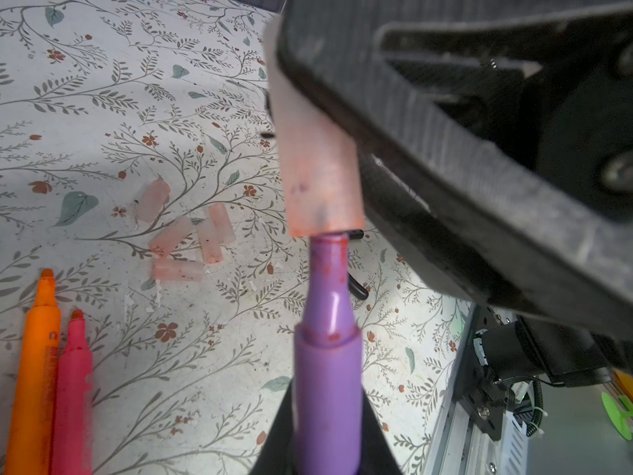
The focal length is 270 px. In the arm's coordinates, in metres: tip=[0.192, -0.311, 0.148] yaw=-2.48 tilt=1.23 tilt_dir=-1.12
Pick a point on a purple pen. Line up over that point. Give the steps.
Purple pen: at (337, 404)
Where the gripper would land: (222, 430)
Offset right in the image ≈ -0.025 m, after correcting for the viewing angle (in raw pixels, the point is right of the landing spot)
Offset up in the image ≈ -0.014 m, after correcting for the viewing angle (in raw pixels, the point is above the landing spot)
Image right, in the arm's axes = (cos(yaw), sin(yaw)) = (cos(-2.48), sin(-2.48)) = (-0.789, -0.614)
Image up, in the arm's axes = (-sin(yaw), cos(yaw)) = (0.614, -0.789)
Move = offset right × image right + offset up × image up = -0.025 × (-0.789, -0.614) + (-0.014) × (0.614, -0.789) = (0.011, 0.026) m
Target = tip + move = (0.192, -0.311) + (0.011, 0.026) = (0.203, -0.285) m
Distance to move = √(0.011² + 0.026²) = 0.028 m
Lined up before the move (within 0.02 m)? 0.028 ≥ 0.02, so no
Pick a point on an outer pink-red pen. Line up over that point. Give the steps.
Outer pink-red pen: at (73, 432)
Where the gripper would land: (222, 430)
Offset right in the image ≈ -0.079 m
Offset up in the image ≈ -0.007 m
Image right, in the arm's axes = (cos(yaw), sin(yaw)) = (cos(-2.48), sin(-2.48)) = (-0.789, -0.614)
Image up, in the arm's axes = (-sin(yaw), cos(yaw)) = (0.614, -0.789)
Move = offset right × image right + offset up × image up = -0.079 × (-0.789, -0.614) + (-0.007) × (0.614, -0.789) = (0.058, 0.054) m
Target = tip + move = (0.192, -0.311) + (0.058, 0.054) = (0.250, -0.257) m
Distance to move = √(0.058² + 0.054²) = 0.079 m
Lined up before the move (within 0.02 m)? 0.079 ≥ 0.02, so no
